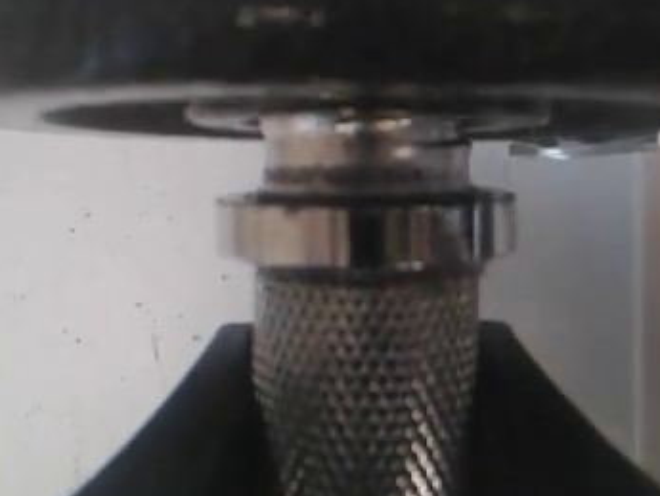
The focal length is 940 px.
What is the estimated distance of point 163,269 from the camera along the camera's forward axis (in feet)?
0.61

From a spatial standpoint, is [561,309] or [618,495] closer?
[618,495]

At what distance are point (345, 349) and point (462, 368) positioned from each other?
0.01m

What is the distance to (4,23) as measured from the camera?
6.5 cm

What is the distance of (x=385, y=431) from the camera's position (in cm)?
8.8

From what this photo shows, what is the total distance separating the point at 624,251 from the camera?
163mm

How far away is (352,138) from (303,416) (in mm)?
26

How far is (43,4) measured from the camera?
0.06 meters

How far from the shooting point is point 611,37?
5.9cm

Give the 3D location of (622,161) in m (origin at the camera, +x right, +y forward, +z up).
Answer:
(0.051, 0.163, 0.015)

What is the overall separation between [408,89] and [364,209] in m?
0.03

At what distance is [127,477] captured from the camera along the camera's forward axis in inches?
3.33

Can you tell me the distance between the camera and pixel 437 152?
8.6 centimetres

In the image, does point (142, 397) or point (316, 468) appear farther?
point (142, 397)

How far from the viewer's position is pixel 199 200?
0.604 ft

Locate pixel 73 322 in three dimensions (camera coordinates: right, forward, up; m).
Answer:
(-0.051, 0.193, -0.015)

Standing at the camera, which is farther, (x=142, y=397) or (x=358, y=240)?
(x=142, y=397)

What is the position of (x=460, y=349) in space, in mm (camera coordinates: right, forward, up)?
(12, 92, -10)

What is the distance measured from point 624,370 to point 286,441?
0.298 ft

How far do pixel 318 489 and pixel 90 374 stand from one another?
0.11 meters

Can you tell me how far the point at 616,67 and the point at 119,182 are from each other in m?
0.14
